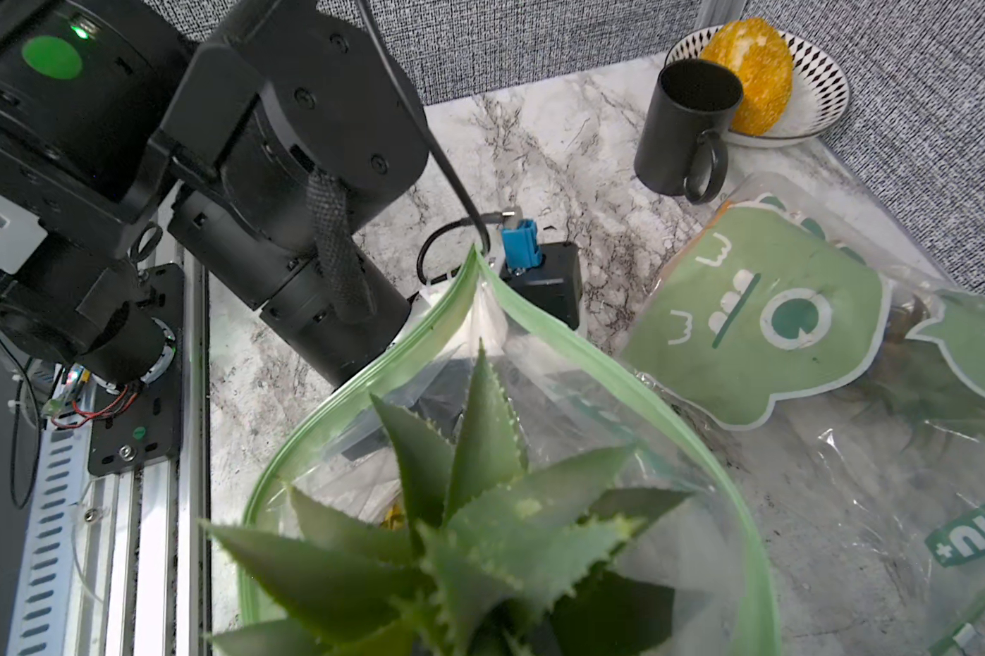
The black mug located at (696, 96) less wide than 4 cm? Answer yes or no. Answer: no
